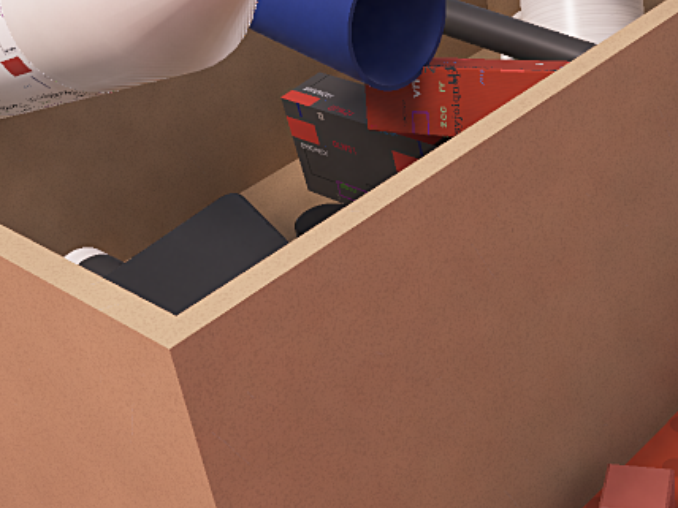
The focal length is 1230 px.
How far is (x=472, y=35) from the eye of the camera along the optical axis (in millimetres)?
794

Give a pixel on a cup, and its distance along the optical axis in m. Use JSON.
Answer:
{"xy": [382, 13], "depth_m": 0.738}

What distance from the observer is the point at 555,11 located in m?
0.821

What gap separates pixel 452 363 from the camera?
0.483m

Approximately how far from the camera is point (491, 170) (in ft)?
1.525

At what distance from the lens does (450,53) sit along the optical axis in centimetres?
102.6

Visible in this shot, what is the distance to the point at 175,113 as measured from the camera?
0.845 metres

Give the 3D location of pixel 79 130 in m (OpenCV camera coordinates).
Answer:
(-0.164, -0.079, 0.797)

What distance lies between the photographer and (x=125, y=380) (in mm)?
416

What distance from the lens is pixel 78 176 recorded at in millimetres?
807
